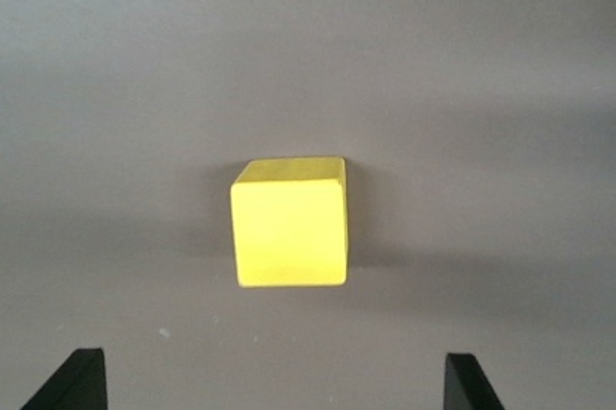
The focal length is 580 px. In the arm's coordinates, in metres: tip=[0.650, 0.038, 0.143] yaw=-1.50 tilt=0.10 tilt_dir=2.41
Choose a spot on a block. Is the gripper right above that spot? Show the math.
Block: at (290, 221)
Spot straight below the gripper: (307, 251)
Error right in the picture ≈ -0.007 m
Error up in the picture ≈ 0.015 m
Picture right, in the arm's axes = (cos(yaw), sin(yaw)) = (cos(-1.50), sin(-1.50)) = (0.071, -0.997)
Picture up, in the arm's axes = (-sin(yaw), cos(yaw)) = (0.997, 0.071)
Move = error right × picture right + error up × picture up = -0.007 × (0.071, -0.997) + 0.015 × (0.997, 0.071) = (0.014, 0.008) m
New position = tip + move = (0.650, 0.038) + (0.014, 0.008) = (0.664, 0.046) m
Length of the move = √(0.014² + 0.008²) = 0.016 m
Lined up (within 0.02 m)? 0.016 < 0.02, so yes
